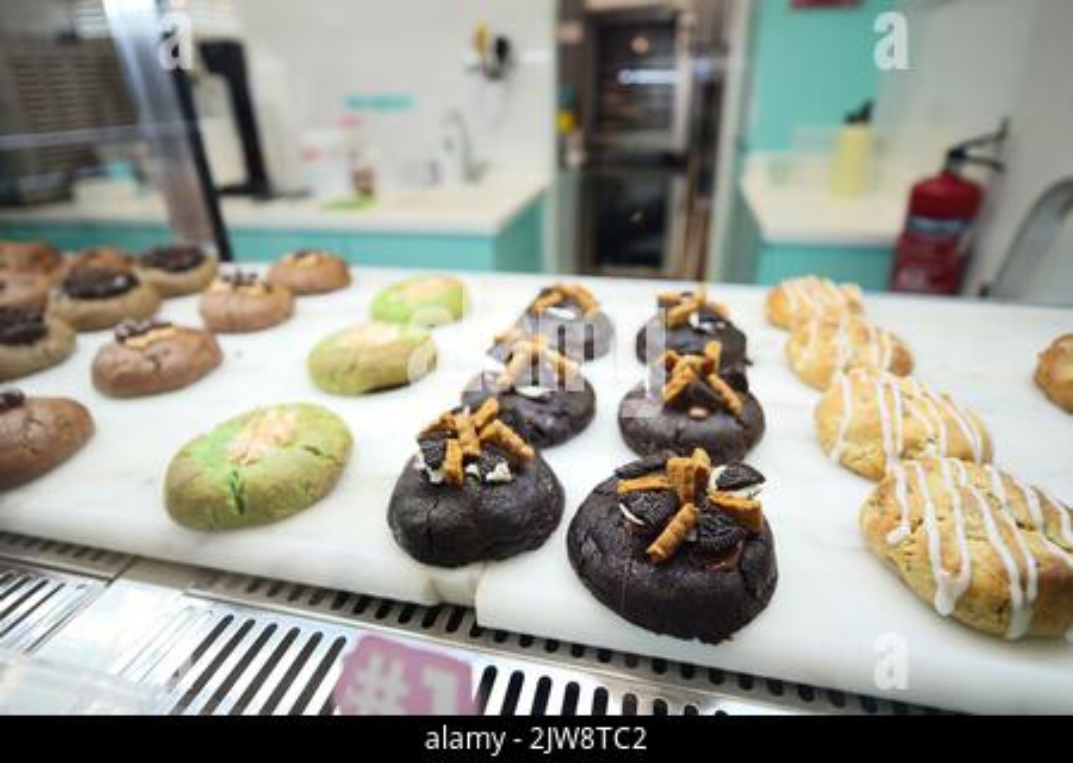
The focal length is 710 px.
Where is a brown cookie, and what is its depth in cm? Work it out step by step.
Position in the image: (153, 358)
Edges: (94, 370), (218, 346)
Size in the image = √((218 - 94)² + (370 - 346)²) = 126 px
Physical size ≈ 8.1 cm
Depth = focal length × physical size / size in the image = 710 × 8.1 / 126 = 45.6 cm
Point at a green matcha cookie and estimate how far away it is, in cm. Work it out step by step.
Position in the image: (258, 468)
Edges: (165, 501), (349, 432)
Size in the image = √((349 - 165)² + (501 - 432)²) = 197 px
Physical size ≈ 9.7 cm
Depth = focal length × physical size / size in the image = 710 × 9.7 / 197 = 35.0 cm
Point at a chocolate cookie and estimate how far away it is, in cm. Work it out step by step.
Position in the image: (678, 547)
Edges: (575, 518), (776, 575)
Size in the image = √((776 - 575)² + (575 - 518)²) = 209 px
Physical size ≈ 8.3 cm
Depth = focal length × physical size / size in the image = 710 × 8.3 / 209 = 28.2 cm
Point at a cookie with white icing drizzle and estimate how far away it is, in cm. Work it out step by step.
Position in the image: (895, 423)
Edges: (816, 413), (990, 437)
Size in the image = √((990 - 816)² + (437 - 413)²) = 176 px
Physical size ≈ 9.1 cm
Depth = focal length × physical size / size in the image = 710 × 9.1 / 176 = 36.7 cm
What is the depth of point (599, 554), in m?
0.297
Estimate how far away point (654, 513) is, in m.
0.284
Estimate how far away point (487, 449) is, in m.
0.330
